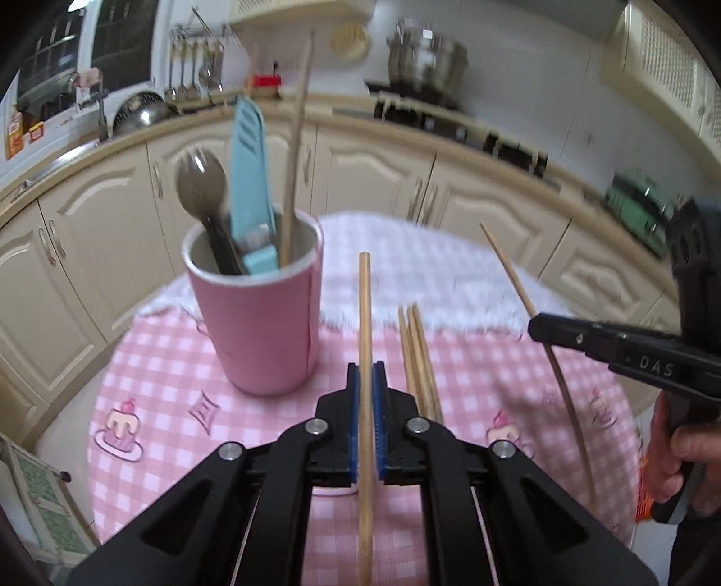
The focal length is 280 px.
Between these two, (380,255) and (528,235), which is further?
(528,235)

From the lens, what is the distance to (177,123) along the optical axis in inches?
25.68

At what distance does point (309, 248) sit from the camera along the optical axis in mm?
165

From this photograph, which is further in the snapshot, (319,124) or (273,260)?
(319,124)

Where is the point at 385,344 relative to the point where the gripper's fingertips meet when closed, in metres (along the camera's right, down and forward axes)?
(0.020, 0.003, 0.111)

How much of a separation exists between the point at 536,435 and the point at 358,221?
342 mm

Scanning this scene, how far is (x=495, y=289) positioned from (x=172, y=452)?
36.9 centimetres

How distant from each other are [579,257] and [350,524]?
80.3 cm

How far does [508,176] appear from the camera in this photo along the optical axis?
591mm

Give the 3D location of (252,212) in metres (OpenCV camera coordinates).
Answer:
(-0.070, -0.056, 0.159)

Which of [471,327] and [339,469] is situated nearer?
[339,469]

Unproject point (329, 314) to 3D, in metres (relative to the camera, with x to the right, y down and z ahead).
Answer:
(-0.031, 0.011, 0.250)

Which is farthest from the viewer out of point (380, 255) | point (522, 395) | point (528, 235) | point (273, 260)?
point (528, 235)

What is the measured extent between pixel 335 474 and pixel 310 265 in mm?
96

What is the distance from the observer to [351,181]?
0.844 meters

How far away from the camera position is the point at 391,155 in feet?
2.382

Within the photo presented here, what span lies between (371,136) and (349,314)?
681mm

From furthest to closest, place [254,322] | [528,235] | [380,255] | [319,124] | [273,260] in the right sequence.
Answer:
1. [319,124]
2. [528,235]
3. [380,255]
4. [273,260]
5. [254,322]

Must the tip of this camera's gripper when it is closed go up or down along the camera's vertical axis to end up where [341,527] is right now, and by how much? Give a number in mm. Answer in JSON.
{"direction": "down", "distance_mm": 105}

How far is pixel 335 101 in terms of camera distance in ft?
3.903

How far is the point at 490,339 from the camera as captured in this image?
0.265m

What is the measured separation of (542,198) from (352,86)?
1.140m

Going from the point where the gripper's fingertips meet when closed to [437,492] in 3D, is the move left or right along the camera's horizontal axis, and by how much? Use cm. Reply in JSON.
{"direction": "right", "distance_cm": 1.7}

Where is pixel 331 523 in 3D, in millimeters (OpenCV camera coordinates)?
(-20, 138, 131)

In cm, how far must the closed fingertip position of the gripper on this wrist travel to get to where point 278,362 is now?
6.3

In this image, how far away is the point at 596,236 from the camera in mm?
530

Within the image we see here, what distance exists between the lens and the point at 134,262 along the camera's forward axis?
77.3 cm
